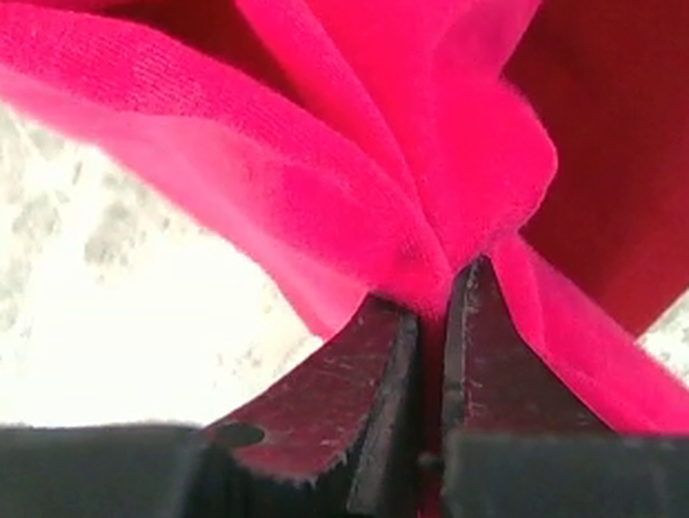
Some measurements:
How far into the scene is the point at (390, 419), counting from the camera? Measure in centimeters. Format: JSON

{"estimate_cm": 8.3}

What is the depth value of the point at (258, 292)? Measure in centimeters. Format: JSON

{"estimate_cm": 37.0}

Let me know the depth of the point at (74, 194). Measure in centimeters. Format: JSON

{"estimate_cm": 36.9}

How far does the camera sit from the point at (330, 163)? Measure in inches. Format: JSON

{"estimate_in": 4.8}

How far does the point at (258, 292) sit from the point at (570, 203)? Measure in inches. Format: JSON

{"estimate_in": 5.4}

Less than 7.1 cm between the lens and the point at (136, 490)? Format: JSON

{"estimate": true}

